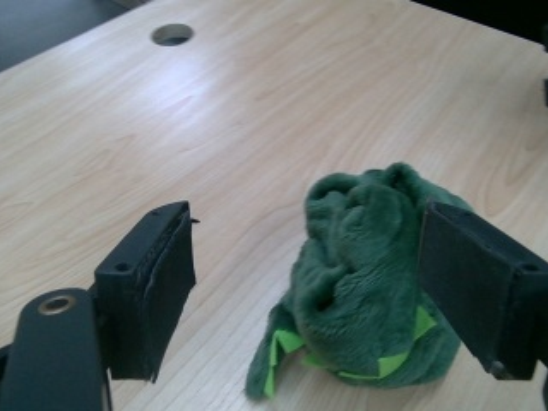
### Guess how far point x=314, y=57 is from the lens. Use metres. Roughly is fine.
0.40 metres

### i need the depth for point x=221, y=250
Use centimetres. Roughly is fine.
26 centimetres

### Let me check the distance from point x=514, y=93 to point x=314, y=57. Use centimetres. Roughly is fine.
20 centimetres

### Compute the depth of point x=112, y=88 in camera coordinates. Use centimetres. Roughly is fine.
37 centimetres

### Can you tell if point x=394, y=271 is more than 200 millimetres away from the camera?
nope

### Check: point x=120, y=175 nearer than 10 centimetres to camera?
nope

